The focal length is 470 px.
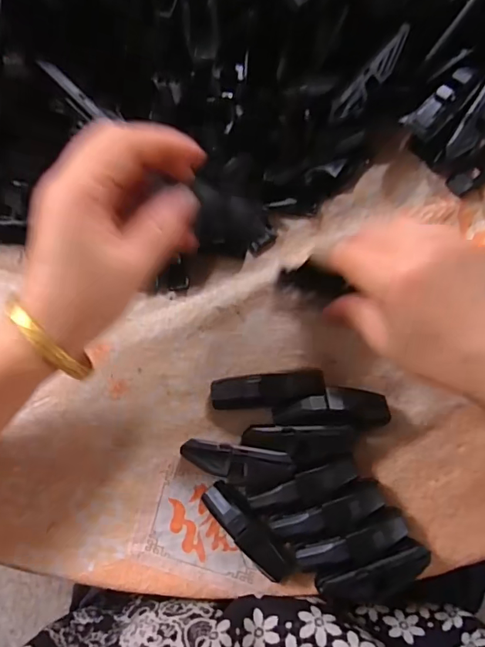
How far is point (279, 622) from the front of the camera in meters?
0.26

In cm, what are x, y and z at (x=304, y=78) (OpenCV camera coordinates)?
(3.6, -14.7, 32.3)

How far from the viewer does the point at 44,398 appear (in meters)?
0.31

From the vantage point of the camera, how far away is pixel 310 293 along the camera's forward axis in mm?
335

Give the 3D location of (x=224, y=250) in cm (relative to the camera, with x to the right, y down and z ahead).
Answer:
(-1.5, -4.7, 34.0)

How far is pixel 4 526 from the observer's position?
292 mm

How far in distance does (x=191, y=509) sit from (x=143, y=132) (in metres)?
0.23

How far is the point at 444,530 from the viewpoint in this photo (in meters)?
0.31

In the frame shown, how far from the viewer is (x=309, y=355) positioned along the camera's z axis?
0.33 metres

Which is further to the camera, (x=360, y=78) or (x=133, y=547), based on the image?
(x=360, y=78)

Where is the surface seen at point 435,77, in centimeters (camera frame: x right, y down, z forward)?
(12.3, -15.5, 34.7)

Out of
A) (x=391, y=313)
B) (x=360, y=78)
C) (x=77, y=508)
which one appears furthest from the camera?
(x=360, y=78)

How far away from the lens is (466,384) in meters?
0.26

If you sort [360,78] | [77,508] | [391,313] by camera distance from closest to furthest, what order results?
[391,313]
[77,508]
[360,78]

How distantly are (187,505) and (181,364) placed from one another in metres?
0.10

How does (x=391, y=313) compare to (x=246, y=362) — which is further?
(x=246, y=362)

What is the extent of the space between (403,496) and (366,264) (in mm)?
157

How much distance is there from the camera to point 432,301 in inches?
10.07

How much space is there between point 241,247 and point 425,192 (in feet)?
0.44

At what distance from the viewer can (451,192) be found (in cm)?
35.4

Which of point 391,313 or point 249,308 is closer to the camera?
point 391,313

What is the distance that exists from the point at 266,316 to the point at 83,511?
0.605 ft

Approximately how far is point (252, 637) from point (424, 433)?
0.564 feet
